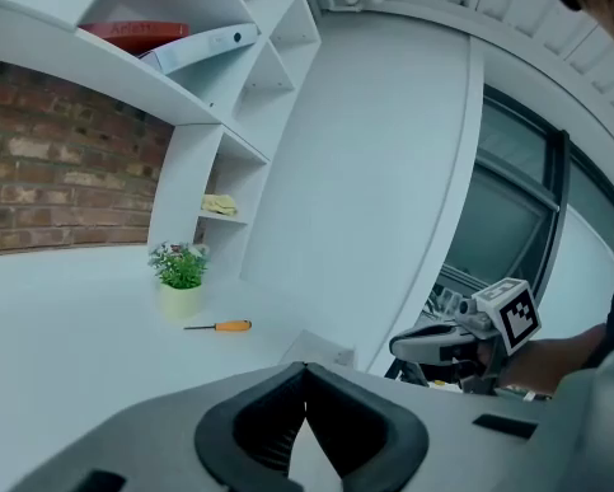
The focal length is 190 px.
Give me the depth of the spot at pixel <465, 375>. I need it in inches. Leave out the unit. 6.9
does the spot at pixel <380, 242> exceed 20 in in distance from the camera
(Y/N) Y
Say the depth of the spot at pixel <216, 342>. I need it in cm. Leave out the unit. 38.0
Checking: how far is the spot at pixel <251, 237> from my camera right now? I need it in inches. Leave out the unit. 42.7
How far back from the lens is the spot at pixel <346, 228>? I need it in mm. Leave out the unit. 950
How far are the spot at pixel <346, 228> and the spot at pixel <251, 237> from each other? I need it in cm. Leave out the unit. 53.5
